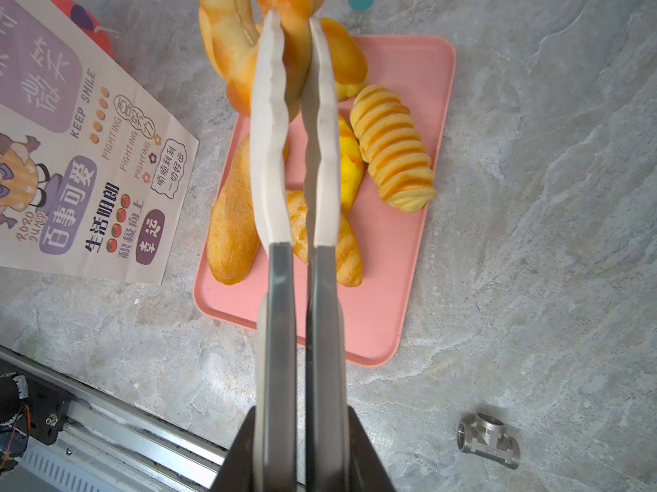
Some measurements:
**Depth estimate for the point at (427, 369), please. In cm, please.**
I'd say 30.9 centimetres.

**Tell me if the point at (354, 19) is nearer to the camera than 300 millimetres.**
No.

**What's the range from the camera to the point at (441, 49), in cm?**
Looks like 37.6 centimetres.

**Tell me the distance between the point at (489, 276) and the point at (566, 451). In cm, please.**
I get 16.7 centimetres.

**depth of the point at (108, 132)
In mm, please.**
Approximately 266 millimetres.

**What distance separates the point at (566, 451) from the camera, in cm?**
About 28.0 centimetres.

